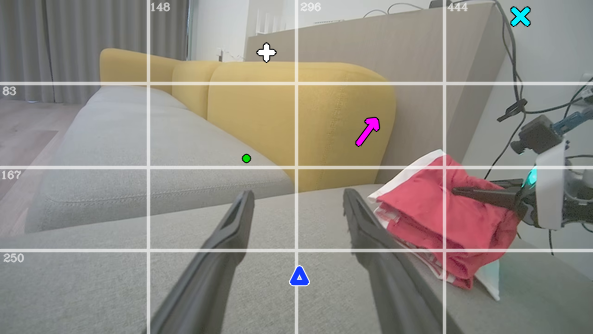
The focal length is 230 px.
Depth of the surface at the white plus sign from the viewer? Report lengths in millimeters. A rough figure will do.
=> 1457
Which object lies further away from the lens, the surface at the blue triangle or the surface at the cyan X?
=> surface at the cyan X
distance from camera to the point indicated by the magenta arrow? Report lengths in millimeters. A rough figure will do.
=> 683
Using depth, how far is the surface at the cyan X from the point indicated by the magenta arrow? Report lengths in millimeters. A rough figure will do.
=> 591
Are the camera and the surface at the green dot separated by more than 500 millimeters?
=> yes
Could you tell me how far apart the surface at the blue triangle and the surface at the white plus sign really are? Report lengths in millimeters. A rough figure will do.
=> 1538
